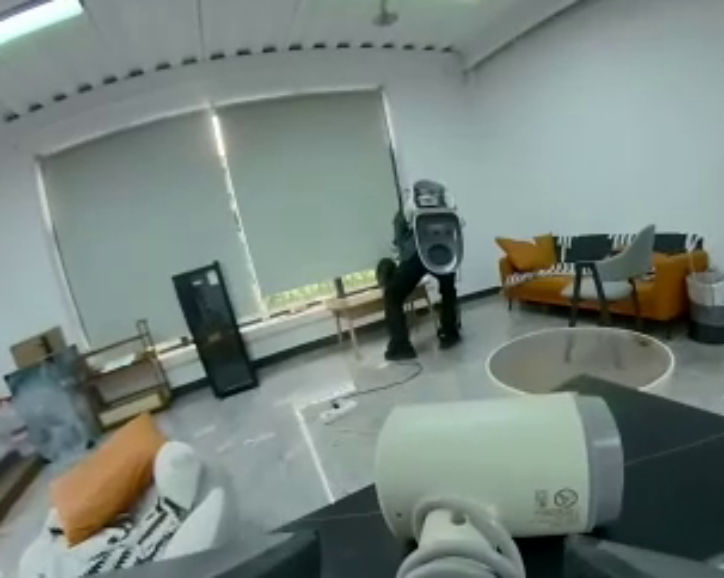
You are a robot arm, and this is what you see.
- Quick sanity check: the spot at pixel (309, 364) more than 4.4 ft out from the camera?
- yes
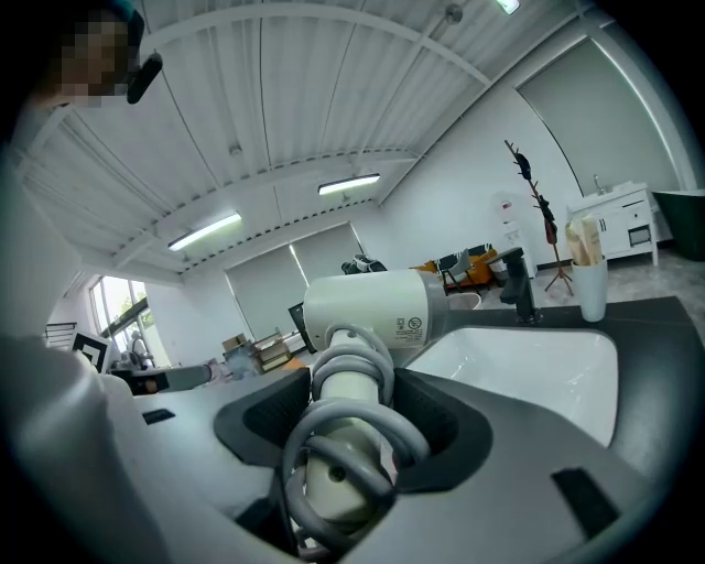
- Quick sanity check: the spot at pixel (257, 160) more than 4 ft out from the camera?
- yes
